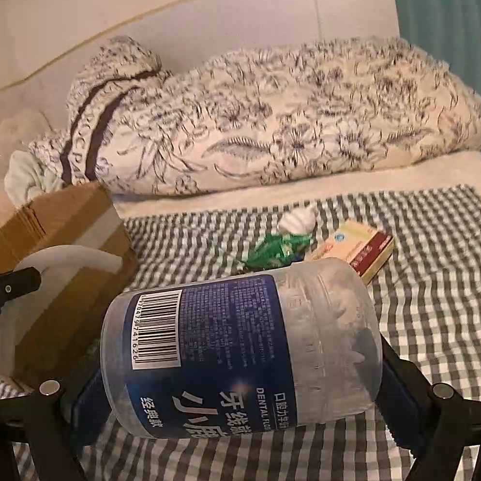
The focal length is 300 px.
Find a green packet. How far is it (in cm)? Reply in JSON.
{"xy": [278, 250], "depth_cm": 35.3}
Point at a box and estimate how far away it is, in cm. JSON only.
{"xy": [362, 246], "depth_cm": 34.9}
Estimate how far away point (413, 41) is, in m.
0.896
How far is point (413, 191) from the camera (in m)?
0.450
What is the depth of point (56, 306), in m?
0.285
